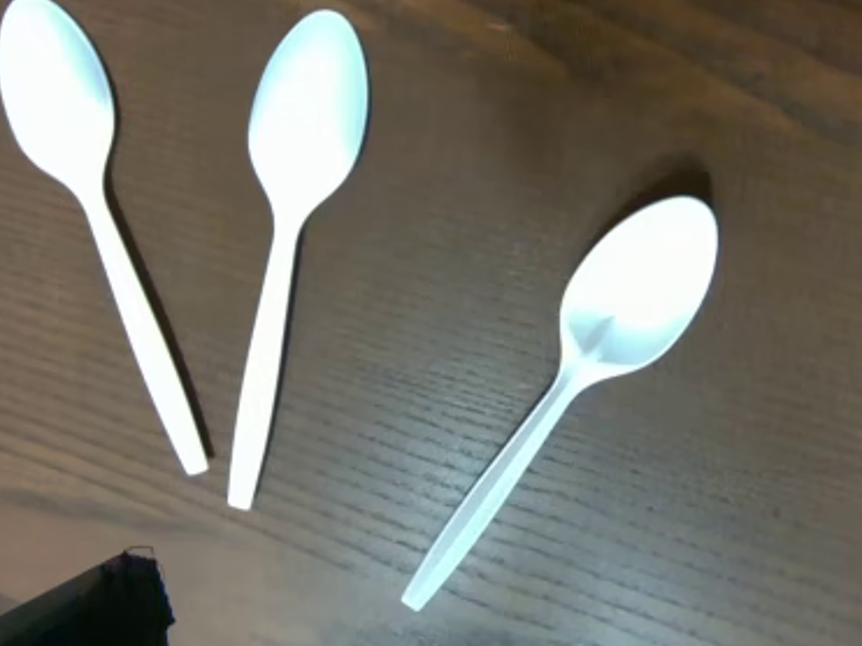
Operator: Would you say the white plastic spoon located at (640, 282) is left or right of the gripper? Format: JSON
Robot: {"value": "right"}
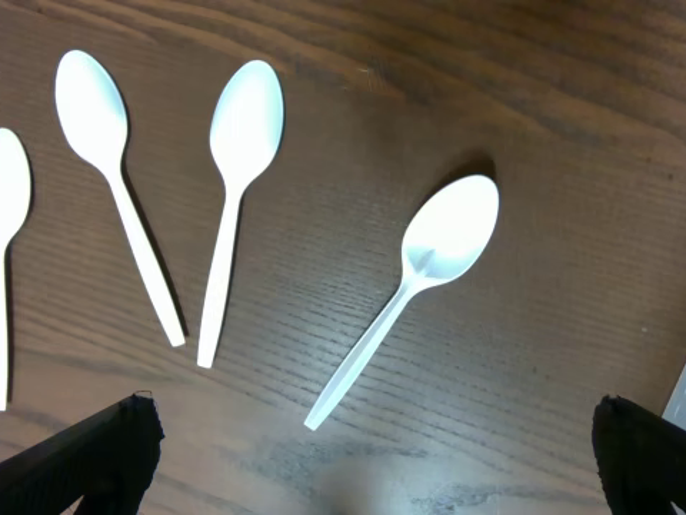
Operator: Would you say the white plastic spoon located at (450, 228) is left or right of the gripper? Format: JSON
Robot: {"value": "right"}
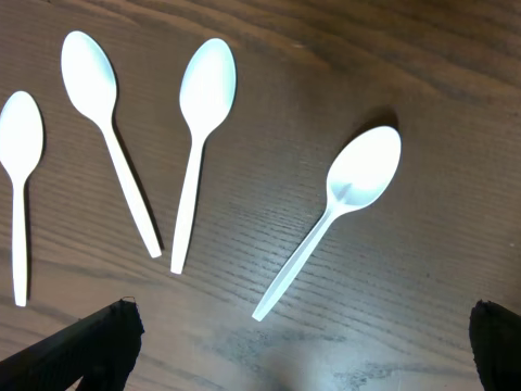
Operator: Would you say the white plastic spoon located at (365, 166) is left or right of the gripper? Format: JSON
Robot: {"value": "right"}
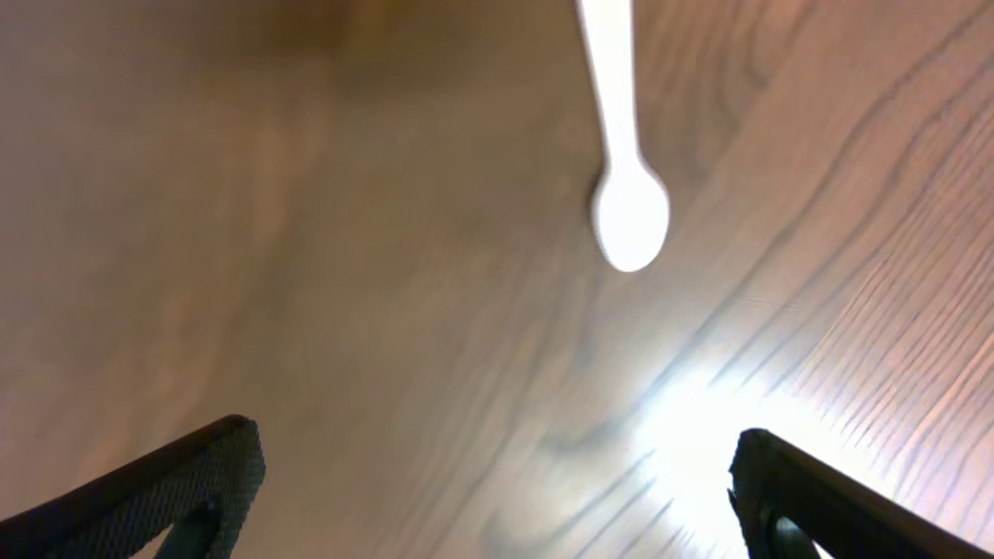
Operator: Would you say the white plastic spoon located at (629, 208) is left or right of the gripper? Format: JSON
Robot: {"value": "right"}
